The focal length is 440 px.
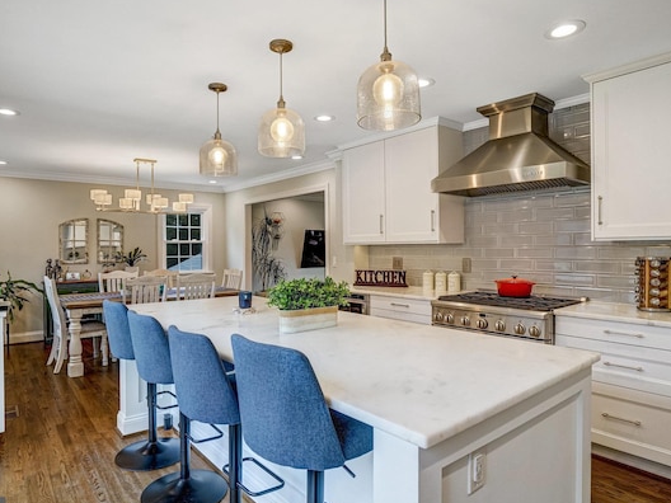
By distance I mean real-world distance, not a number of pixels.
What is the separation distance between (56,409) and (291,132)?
2.92 m

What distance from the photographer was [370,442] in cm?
132

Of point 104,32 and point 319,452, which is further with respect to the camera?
point 104,32

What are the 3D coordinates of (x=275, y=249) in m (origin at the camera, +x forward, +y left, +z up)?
(7.98, 1.09, 0.03)

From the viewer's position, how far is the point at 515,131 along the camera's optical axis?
3.30 m

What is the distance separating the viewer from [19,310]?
588cm

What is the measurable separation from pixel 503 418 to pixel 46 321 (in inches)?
246

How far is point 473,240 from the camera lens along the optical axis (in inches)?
155

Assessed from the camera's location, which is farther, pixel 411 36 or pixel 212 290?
pixel 212 290

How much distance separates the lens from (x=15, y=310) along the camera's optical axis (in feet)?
19.1

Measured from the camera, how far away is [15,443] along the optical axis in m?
2.81

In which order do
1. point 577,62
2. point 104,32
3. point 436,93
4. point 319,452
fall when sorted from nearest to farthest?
point 319,452 → point 104,32 → point 577,62 → point 436,93

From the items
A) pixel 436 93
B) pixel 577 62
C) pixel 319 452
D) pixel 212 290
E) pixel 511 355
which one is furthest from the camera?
pixel 212 290

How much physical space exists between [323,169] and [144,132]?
2.20 metres

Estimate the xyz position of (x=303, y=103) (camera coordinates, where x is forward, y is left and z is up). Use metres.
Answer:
(3.33, 0.24, 1.11)

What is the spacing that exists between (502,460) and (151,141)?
4263 mm

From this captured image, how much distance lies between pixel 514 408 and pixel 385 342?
0.63 meters

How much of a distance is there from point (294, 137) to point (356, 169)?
222 cm

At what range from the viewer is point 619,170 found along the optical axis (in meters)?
2.75

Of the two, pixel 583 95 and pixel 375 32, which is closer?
pixel 375 32

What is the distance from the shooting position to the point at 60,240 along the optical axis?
246 inches

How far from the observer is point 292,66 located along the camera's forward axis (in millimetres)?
2655

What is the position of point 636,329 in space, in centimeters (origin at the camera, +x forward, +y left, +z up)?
(250, -166, -43)
